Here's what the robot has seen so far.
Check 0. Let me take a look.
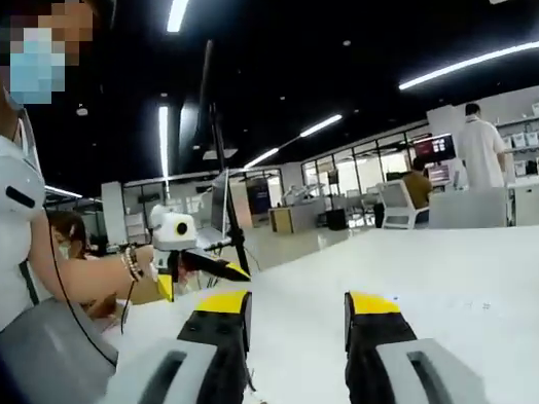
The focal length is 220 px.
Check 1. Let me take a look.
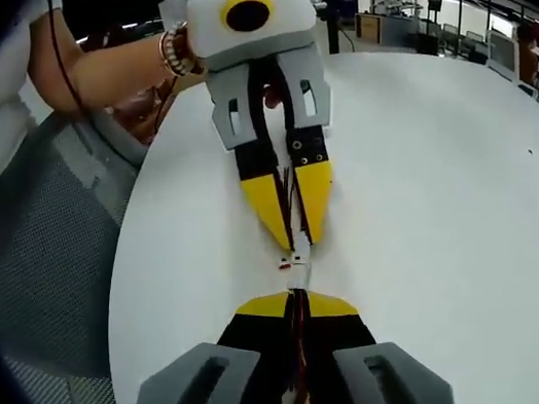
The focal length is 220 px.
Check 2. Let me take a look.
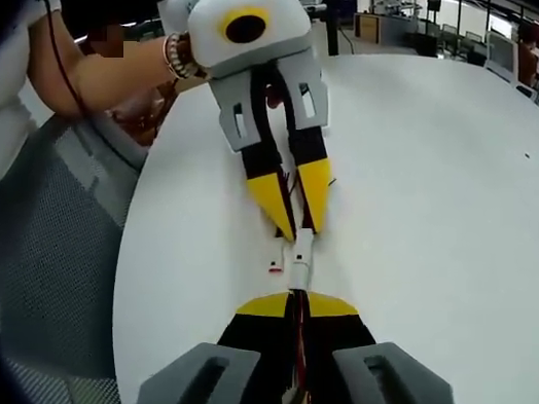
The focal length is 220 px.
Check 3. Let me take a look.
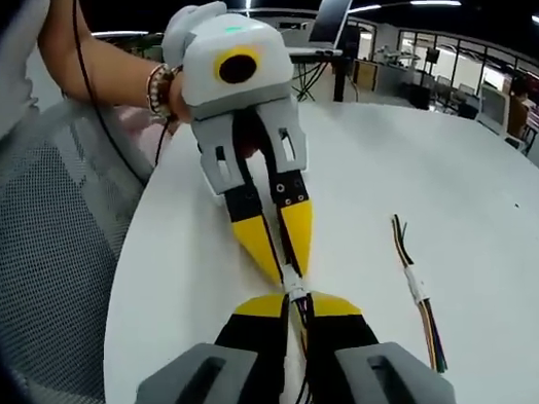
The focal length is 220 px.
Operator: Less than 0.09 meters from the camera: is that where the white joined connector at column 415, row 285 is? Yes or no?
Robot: no
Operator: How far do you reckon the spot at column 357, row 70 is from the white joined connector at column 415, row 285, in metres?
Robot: 5.377 meters
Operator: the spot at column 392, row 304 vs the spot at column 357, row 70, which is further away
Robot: the spot at column 357, row 70
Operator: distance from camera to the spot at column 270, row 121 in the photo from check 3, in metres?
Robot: 0.153 meters
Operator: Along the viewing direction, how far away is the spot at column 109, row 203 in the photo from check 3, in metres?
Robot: 0.214 meters
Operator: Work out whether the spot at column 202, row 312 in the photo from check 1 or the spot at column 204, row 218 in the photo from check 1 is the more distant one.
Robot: the spot at column 204, row 218 in the photo from check 1
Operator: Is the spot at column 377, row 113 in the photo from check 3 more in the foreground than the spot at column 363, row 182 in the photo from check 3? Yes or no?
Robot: no
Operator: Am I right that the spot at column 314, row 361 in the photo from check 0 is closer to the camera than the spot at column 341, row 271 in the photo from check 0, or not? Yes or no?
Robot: yes
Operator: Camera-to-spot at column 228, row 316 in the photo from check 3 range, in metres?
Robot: 0.143 meters
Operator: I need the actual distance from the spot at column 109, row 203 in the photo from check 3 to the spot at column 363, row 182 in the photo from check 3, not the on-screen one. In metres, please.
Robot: 0.323 meters
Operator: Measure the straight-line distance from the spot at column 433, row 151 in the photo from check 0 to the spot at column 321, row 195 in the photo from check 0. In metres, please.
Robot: 3.038 meters
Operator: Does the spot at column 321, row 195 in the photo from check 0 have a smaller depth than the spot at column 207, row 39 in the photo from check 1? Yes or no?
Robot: no
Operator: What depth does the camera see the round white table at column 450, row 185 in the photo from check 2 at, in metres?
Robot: 0.164 meters
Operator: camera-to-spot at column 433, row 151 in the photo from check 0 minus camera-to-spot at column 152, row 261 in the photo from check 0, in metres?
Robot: 2.009 meters
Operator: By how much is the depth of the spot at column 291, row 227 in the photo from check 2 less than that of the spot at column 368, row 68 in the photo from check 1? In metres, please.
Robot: 0.220 meters
